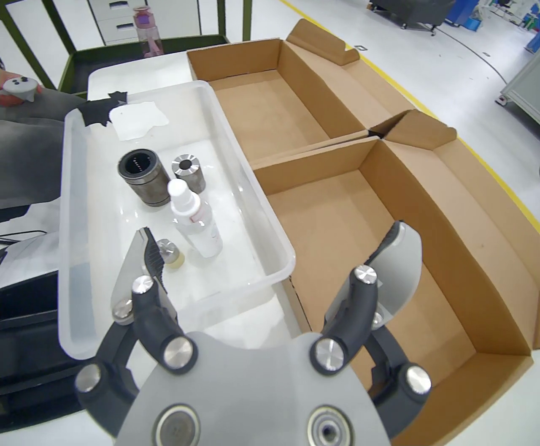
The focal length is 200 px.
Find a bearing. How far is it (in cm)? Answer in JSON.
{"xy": [141, 178], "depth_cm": 24.7}
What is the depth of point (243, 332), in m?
0.238
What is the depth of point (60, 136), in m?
0.426
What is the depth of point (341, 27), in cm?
223.9
